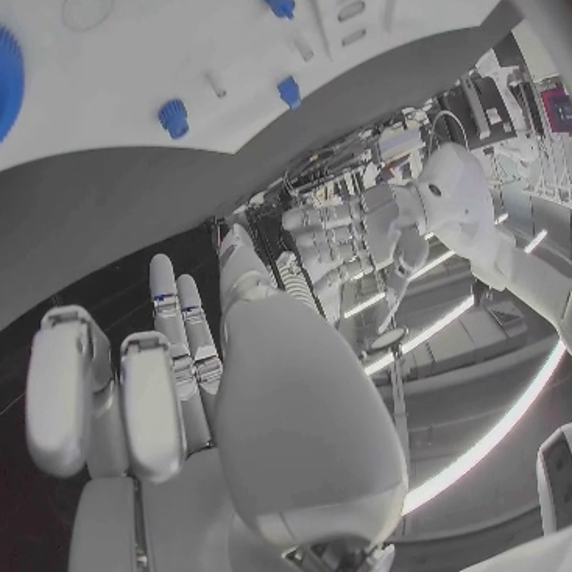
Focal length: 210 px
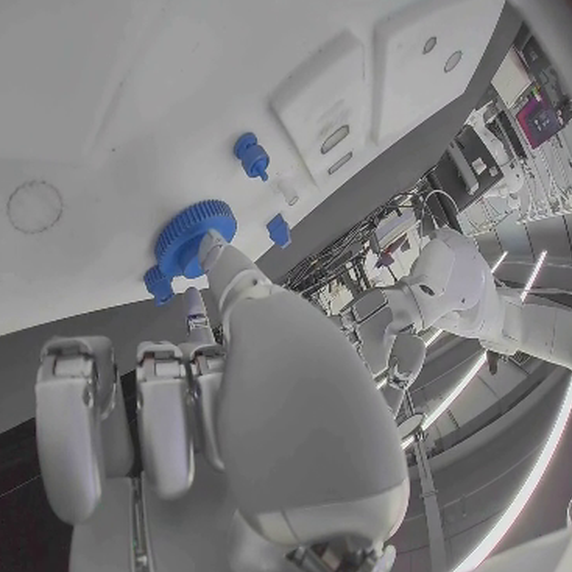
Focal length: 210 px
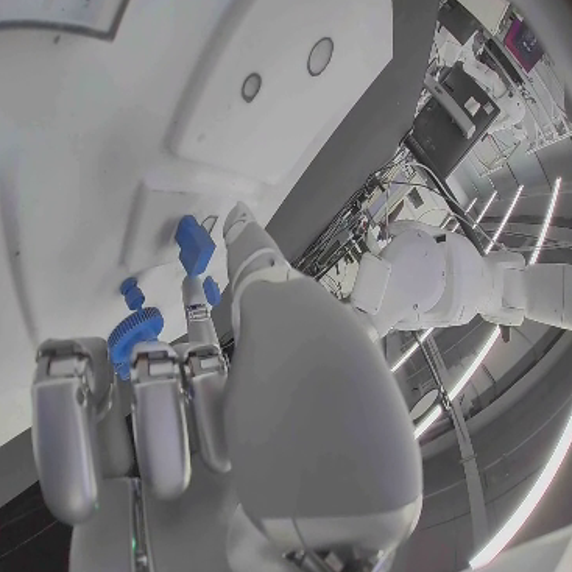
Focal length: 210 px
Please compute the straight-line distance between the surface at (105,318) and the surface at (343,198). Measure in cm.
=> ~49 centimeters
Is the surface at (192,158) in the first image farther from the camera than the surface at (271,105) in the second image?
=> yes
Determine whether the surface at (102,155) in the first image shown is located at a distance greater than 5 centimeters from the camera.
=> yes
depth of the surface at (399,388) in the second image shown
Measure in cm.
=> ~21 centimeters
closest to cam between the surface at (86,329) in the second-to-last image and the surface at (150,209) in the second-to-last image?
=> the surface at (150,209) in the second-to-last image
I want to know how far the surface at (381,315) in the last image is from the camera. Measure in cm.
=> ~23 centimeters
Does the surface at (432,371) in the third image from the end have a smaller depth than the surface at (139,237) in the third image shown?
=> no
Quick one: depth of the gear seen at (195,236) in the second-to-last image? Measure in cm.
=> ~12 centimeters
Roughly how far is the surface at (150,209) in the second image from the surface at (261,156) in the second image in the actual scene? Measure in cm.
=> ~6 centimeters
